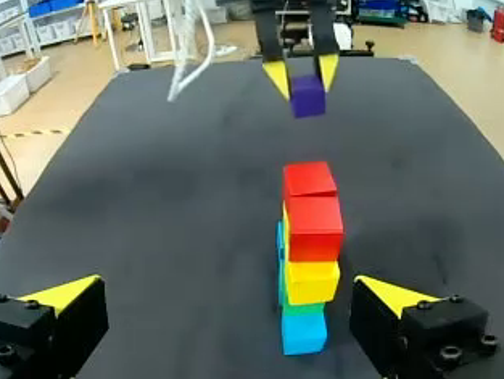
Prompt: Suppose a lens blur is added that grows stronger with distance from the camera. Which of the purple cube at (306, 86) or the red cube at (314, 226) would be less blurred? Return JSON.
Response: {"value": "the red cube"}

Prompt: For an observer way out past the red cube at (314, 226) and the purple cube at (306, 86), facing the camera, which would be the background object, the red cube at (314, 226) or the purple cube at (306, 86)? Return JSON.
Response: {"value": "the red cube"}

